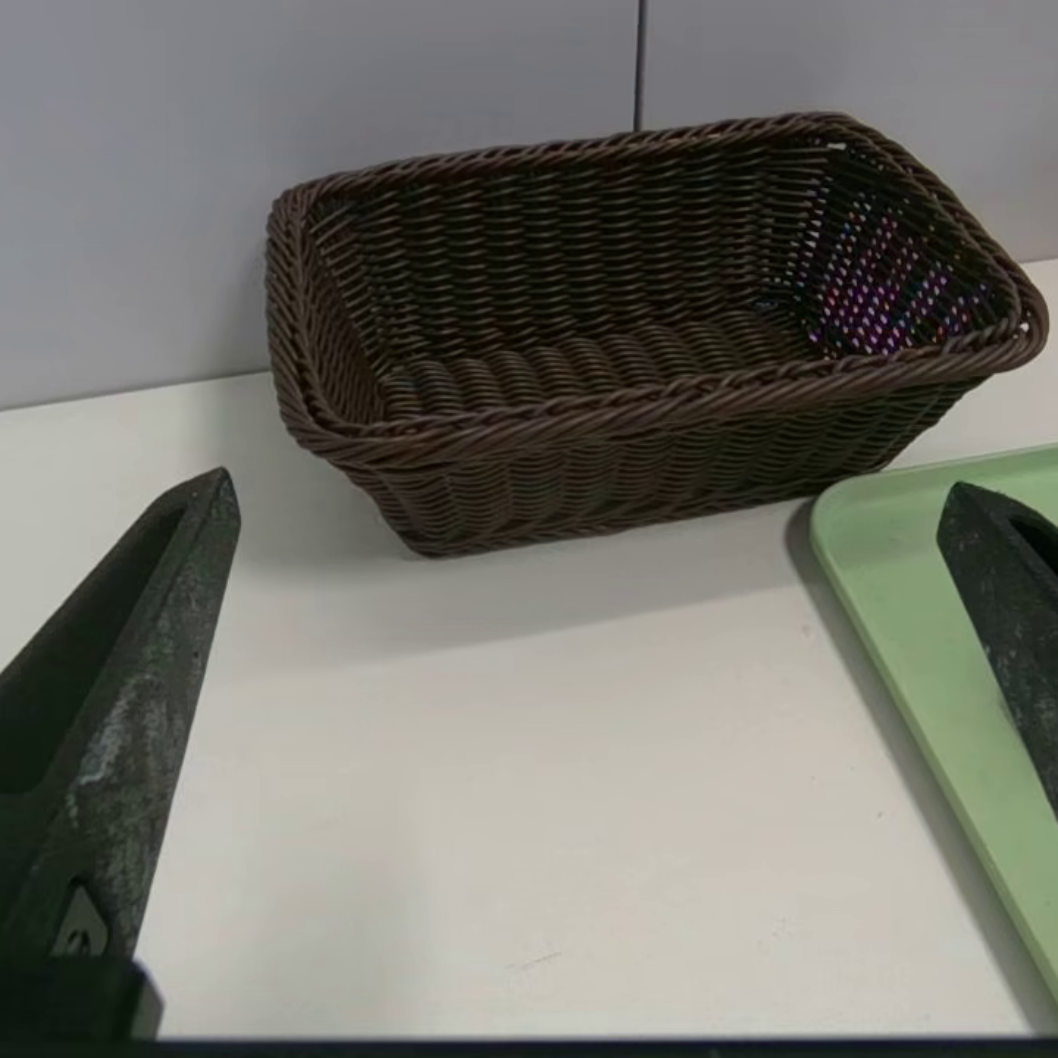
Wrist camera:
[request] Estimate the physical length of the dark brown basket from the picture.
(a) 52 inches
(b) 12 inches
(c) 108 inches
(d) 25 inches
[reply] b
[request] Estimate how far from the lens the dark brown basket is.
(a) 12 inches
(b) 20 inches
[reply] b
